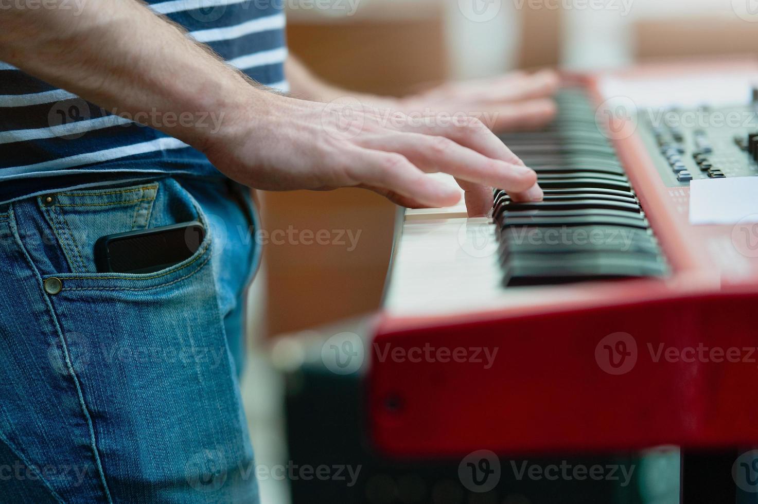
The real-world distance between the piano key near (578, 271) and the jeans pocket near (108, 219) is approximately twelve inches.
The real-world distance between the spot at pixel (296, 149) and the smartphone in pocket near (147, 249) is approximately five inches.
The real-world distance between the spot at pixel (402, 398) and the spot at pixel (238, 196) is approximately twelve inches.
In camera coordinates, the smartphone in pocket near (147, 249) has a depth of twenty-eight inches.
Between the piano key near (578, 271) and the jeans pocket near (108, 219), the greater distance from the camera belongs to the jeans pocket.
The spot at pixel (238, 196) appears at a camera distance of thirty-two inches.
